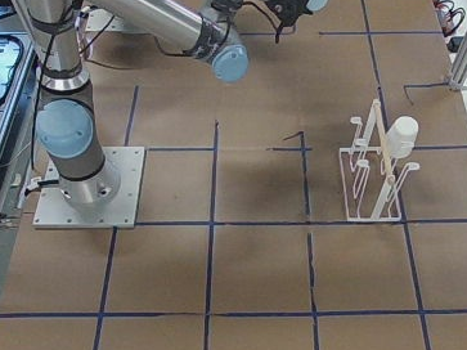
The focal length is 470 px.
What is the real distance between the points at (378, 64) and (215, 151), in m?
0.59
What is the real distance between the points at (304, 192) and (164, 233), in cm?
37.1
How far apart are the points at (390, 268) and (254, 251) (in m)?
0.33
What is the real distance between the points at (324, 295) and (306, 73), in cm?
73.1
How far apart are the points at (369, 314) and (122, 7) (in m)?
0.78
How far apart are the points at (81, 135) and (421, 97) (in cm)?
95.5
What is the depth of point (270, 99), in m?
1.39
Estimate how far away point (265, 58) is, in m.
1.48
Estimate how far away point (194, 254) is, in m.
1.14
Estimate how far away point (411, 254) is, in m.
1.13
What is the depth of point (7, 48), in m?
2.52
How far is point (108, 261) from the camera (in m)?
1.13
